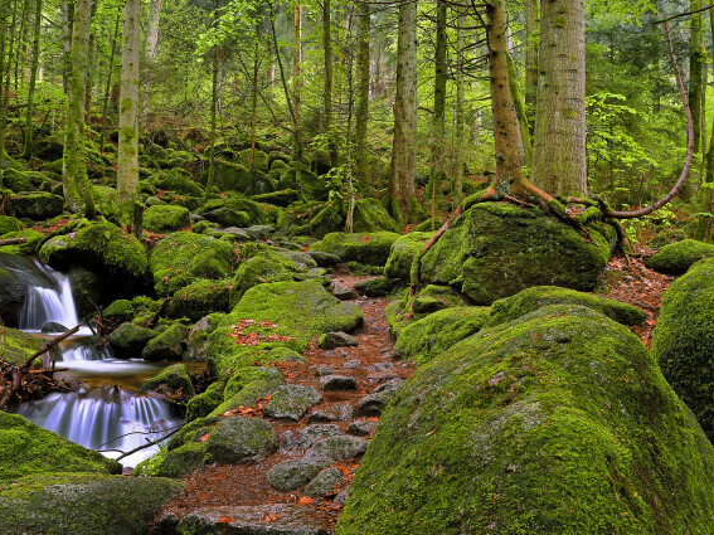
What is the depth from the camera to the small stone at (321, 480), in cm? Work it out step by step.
Edges: (310, 497), (338, 469)
Real size across the line of sight ≈ 24.1 cm
Size in the image = √((338 − 310)² + (497 − 469)²) = 40 px
Focal length ≈ 520 px
Depth = focal length × real size / size in the image = 520 × 24.1 / 40 = 313.3 cm
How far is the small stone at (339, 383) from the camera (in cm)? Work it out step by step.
Edges: (321, 382), (356, 382)
Real size across the line of sight ≈ 34.4 cm
Size in the image = 356 − 321 = 35 px
Depth = focal length × real size / size in the image = 520 × 34.4 / 35 = 511.1 cm
